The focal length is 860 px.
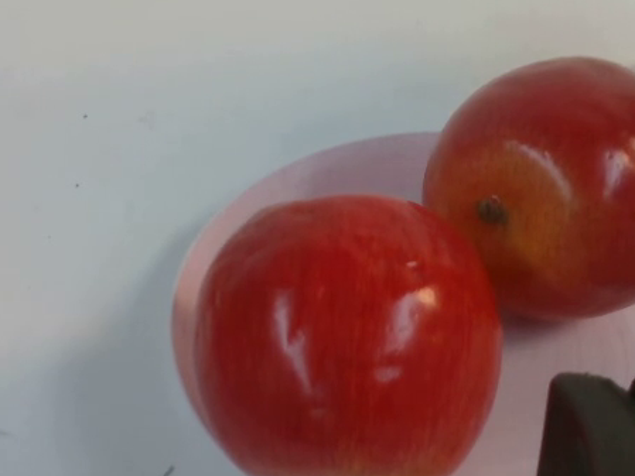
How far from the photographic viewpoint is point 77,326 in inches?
11.49

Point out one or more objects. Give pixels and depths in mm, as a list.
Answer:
- pink plate [306,175]: 330 mm
- apples [348,338]: 191 mm

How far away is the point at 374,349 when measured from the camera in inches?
7.51

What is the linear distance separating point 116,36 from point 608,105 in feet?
0.936

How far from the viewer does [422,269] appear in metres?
0.199

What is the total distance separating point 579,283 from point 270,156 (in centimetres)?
16.0

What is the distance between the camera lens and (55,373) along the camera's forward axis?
0.906 feet

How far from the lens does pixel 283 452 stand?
0.655ft

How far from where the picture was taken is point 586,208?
23.2 centimetres

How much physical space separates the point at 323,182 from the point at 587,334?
4.38 inches

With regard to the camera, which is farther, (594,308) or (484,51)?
(484,51)

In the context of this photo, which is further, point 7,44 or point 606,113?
point 7,44

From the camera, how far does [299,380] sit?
0.631 ft

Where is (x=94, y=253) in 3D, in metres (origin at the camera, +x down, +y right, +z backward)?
(0.006, -0.084, -0.320)

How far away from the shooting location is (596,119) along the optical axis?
23.4 cm

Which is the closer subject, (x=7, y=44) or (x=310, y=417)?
(x=310, y=417)

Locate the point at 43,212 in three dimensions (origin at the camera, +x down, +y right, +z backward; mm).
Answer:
(-10, -109, -339)
